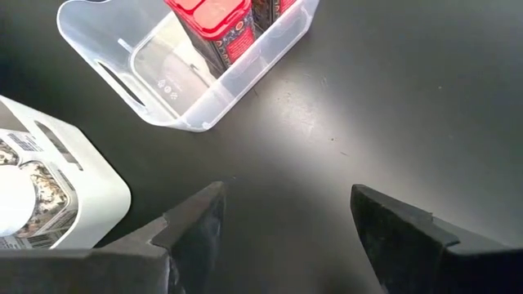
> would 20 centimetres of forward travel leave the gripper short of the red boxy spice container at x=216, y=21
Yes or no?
No.
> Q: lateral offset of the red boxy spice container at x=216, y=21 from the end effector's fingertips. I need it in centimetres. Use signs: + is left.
4.5
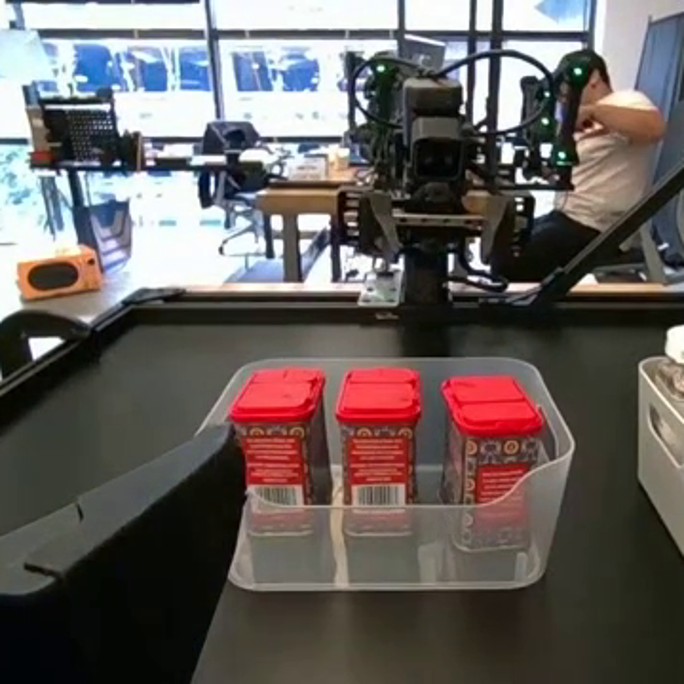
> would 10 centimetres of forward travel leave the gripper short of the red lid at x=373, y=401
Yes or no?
Yes.
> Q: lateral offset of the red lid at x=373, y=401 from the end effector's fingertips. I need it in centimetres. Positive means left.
3.1
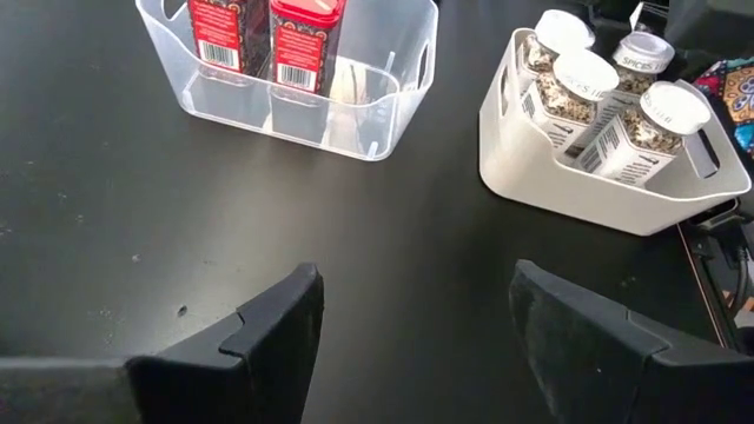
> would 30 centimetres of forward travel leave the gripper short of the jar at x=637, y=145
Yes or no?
No.
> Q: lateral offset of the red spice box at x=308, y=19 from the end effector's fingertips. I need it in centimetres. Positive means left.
6.1
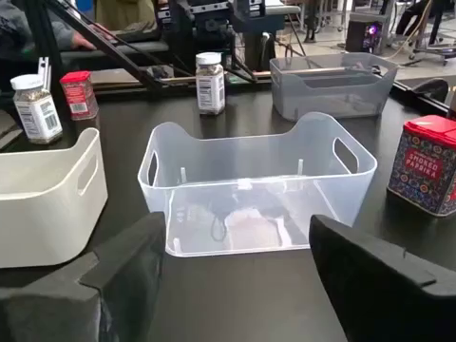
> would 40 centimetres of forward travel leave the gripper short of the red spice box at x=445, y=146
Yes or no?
No.
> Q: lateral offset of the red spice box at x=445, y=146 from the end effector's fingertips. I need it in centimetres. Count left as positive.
-20.6
